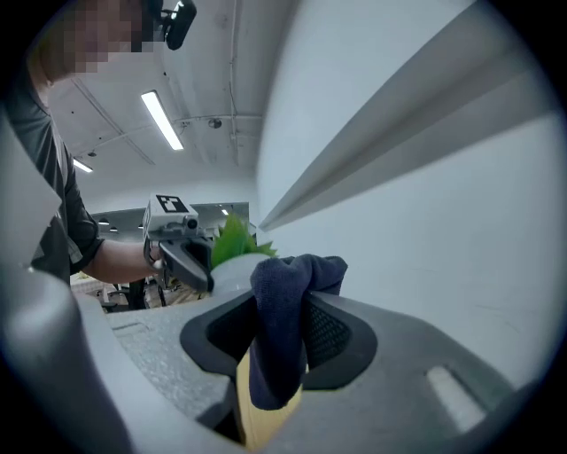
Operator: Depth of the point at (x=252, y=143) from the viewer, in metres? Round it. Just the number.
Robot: 2.4
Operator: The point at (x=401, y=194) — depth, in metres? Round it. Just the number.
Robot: 0.3
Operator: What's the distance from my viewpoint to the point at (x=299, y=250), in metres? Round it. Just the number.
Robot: 1.2
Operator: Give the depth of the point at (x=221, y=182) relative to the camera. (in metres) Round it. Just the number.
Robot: 2.9
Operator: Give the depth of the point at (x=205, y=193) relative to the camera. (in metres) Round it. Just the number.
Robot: 2.8
